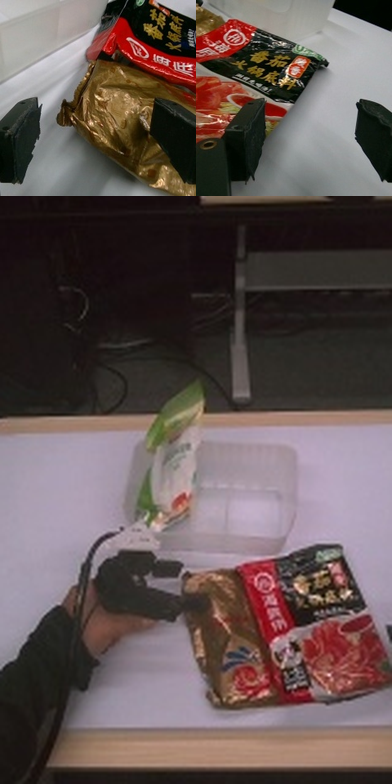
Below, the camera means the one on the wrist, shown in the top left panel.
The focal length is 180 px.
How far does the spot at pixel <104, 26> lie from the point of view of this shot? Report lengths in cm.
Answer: Looks like 19.4 cm.
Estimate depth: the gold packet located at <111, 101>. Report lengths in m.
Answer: Approximately 0.111 m.
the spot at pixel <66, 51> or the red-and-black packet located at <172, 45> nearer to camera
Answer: The spot at pixel <66, 51>, I think.
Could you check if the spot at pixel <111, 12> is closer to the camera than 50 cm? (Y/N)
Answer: Y
